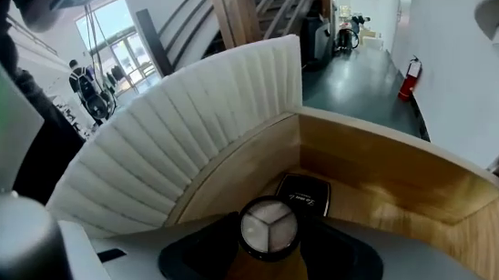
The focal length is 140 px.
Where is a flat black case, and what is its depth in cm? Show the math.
Pixel: (304, 193)
Edges: (280, 184), (330, 201)
Size in pixels = sqrt((330 - 280)**2 + (201 - 184)**2) = 53 px
Real size ~ 6.7 cm
Distance from the camera = focal length * real size / size in pixels = 140 * 6.7 / 53 = 17.7 cm
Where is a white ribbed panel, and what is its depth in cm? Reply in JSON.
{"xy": [189, 137], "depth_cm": 8.9}
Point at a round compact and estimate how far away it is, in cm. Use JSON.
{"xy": [269, 226], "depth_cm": 9.1}
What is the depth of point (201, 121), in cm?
9.3
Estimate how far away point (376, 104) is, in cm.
112.2
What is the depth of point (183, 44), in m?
1.375
